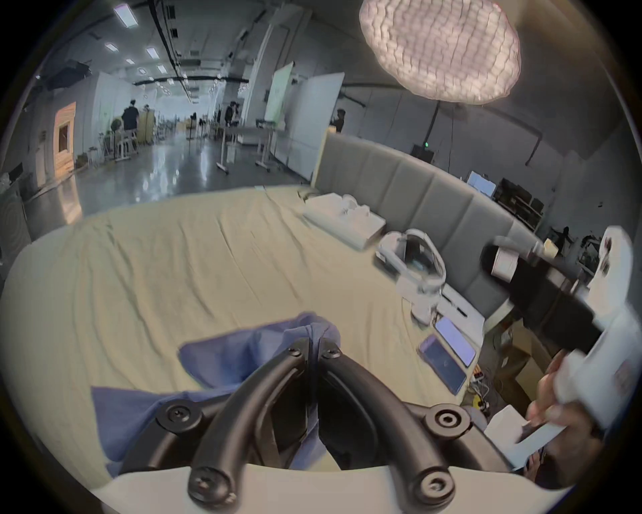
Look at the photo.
Point column 326, row 366 sits 0.077 metres from the camera.
The range from the camera to point column 309, row 101 is 2.324 metres.
The depth of point column 422, row 269 is 0.622 metres.
